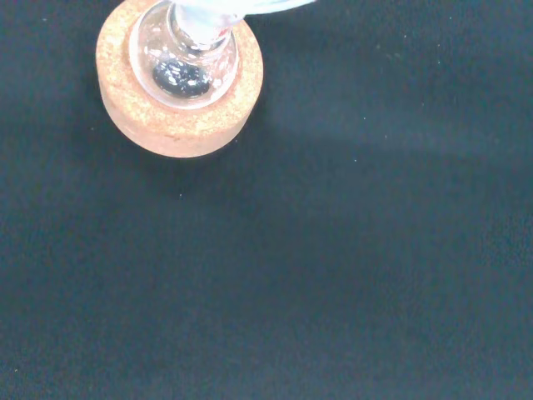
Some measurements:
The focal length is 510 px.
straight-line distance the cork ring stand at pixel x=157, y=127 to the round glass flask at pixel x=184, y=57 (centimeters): 3.4
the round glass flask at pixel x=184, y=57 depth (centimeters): 22.7
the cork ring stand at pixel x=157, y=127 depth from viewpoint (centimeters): 23.1
